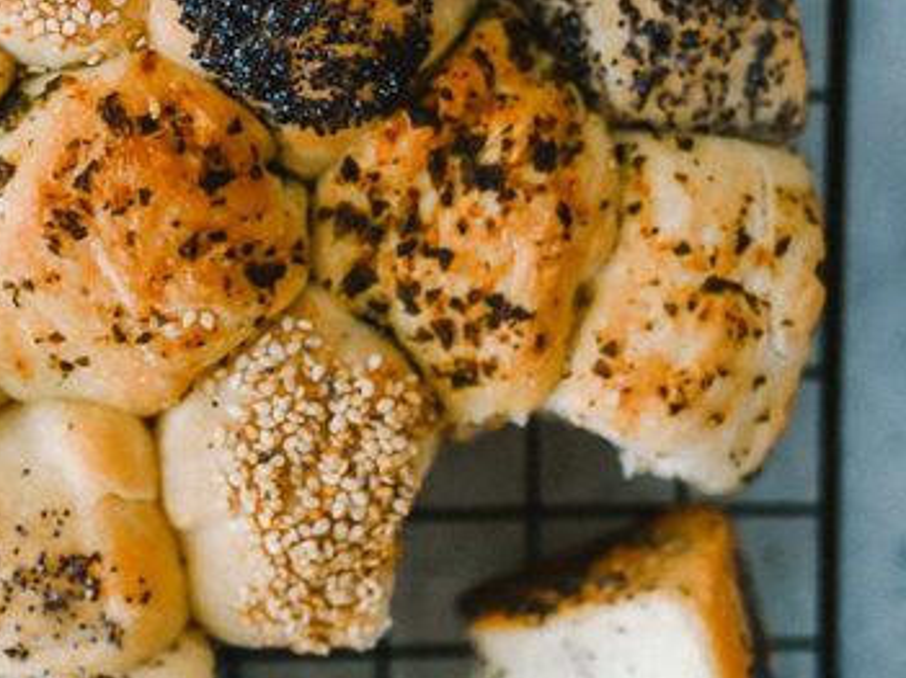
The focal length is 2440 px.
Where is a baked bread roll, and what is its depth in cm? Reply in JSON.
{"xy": [73, 155], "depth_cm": 40.3}
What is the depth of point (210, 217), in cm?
40.3
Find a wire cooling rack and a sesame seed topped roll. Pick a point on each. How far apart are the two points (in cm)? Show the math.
Wire cooling rack: at (416, 676), depth ~ 51.4 cm
Sesame seed topped roll: at (473, 222), depth ~ 41.0 cm
Difference across the image ~ 9.1 cm
Depth difference = 51.4 - 41.0 = 10.4 cm
Straight-line distance = sqrt(difference across the image**2 + depth difference**2) = sqrt(9.1**2 + 10.4**2) = 13.8 cm
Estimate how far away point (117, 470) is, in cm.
41.6
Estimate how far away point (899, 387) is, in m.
0.520
